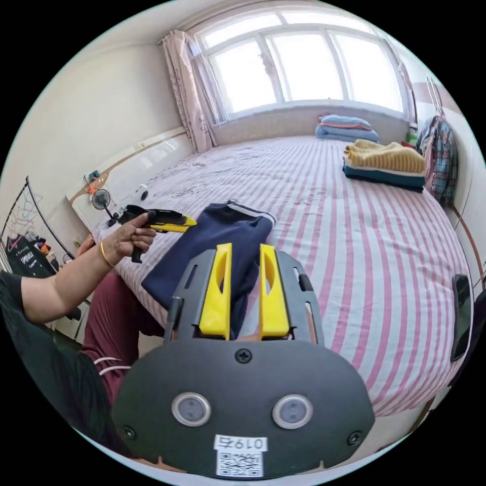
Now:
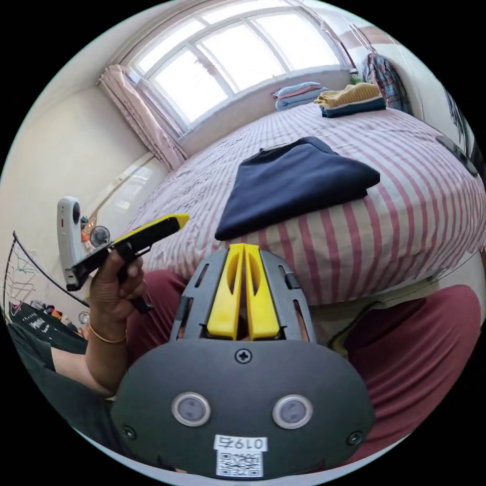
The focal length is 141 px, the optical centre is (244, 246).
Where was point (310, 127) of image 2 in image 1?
[312, 182]
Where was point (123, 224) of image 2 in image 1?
[131, 188]
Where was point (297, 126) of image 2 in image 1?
[306, 172]
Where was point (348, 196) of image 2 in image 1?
hidden
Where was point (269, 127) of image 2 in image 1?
[287, 156]
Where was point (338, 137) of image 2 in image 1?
[317, 222]
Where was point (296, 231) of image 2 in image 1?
hidden
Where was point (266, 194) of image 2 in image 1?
[175, 276]
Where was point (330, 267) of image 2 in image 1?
hidden
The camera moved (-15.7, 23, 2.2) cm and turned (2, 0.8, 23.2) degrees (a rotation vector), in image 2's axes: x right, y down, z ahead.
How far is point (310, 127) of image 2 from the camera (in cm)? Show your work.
In image 1: (312, 182)
Lens distortion: too large to triangulate
Estimated depth ≈ 47.4 cm
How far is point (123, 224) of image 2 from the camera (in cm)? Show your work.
In image 1: (131, 188)
Lens distortion: too large to triangulate
Estimated depth ≈ 141.1 cm
